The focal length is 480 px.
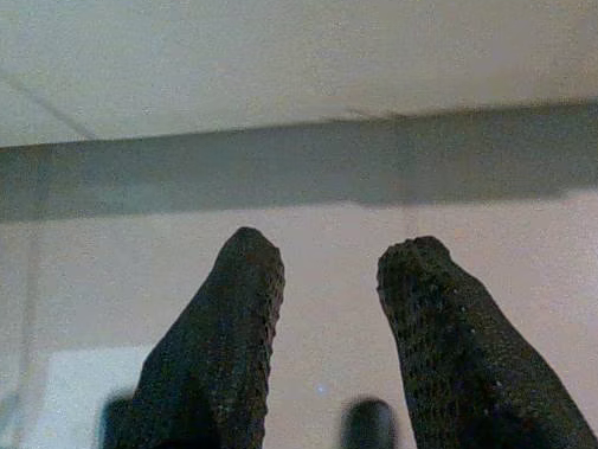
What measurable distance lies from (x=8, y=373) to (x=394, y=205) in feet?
2.05

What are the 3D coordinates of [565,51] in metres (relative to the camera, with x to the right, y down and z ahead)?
(0.262, -0.170, 0.464)

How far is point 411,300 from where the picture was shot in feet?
0.29

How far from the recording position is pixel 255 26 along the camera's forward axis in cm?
41.3

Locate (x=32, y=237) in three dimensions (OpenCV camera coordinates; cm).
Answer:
(-44.4, 2.2, 79.2)

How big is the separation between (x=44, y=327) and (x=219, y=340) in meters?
0.78

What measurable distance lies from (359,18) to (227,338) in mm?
393

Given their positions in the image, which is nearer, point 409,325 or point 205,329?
point 205,329

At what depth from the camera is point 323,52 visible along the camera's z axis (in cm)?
45.4

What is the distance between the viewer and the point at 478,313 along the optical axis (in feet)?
0.23

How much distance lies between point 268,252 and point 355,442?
1.900ft

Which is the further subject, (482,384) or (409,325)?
(409,325)

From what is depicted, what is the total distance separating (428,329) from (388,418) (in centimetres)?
57.4

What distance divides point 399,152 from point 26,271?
619mm

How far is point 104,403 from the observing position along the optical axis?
26.47 inches

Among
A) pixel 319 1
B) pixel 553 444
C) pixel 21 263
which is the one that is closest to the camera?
pixel 553 444

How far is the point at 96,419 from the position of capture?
0.67 m

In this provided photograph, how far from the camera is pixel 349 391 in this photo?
0.61 m

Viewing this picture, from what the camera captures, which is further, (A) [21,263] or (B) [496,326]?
(A) [21,263]

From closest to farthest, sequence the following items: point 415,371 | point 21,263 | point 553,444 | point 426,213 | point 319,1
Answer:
point 553,444, point 415,371, point 319,1, point 426,213, point 21,263

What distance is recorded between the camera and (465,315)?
0.230 feet

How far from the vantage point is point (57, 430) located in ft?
2.22

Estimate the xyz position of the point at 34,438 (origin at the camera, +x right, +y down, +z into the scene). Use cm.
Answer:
(-37.7, 30.6, 67.9)
